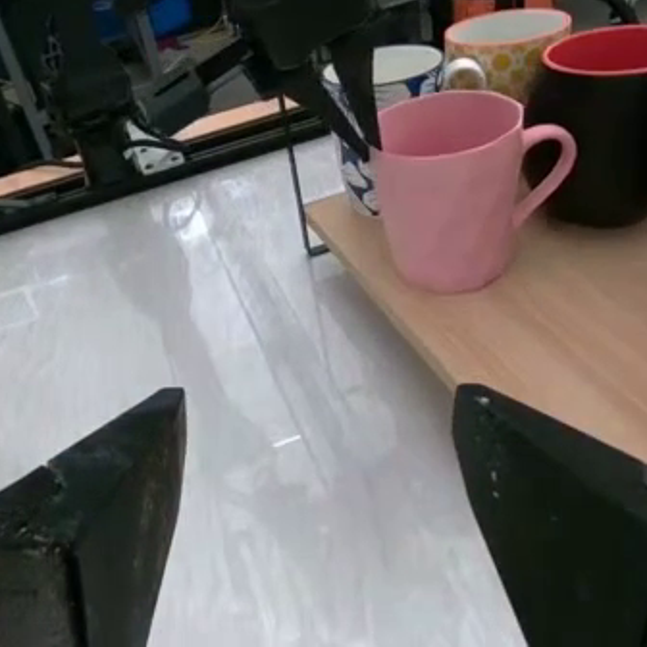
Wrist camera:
How wide does the hand have to open to take the pink mug located at 443,245, in cm? Return JSON.
Answer: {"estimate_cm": 9.9}
From the grey patterned mug located at 411,72, how far is the wooden board located at 576,337, in cm? Return JSON.
Answer: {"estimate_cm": 19.2}
I want the one farther from the camera, the grey patterned mug located at 411,72 or the black mug located at 611,89. Return JSON.
Answer: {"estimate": "grey patterned mug"}
At what distance from the camera does the wooden board located at 576,337 appear, in cm? Return JSON.
Answer: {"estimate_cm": 33.4}
The black mug located at 611,89 from the pink mug located at 443,245, distance, in cm? Return JSON.
Answer: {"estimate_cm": 11.9}
